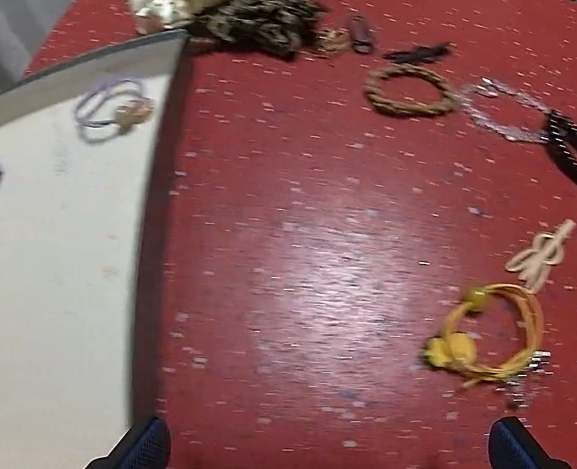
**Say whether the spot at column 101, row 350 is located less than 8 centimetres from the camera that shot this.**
No

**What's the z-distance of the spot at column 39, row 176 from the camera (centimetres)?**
About 22.6 centimetres

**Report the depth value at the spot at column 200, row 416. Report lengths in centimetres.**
About 15.8 centimetres

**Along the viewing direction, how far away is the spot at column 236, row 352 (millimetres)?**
About 170 millimetres

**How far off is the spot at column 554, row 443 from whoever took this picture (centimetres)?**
About 13.6 centimetres

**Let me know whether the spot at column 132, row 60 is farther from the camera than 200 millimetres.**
Yes

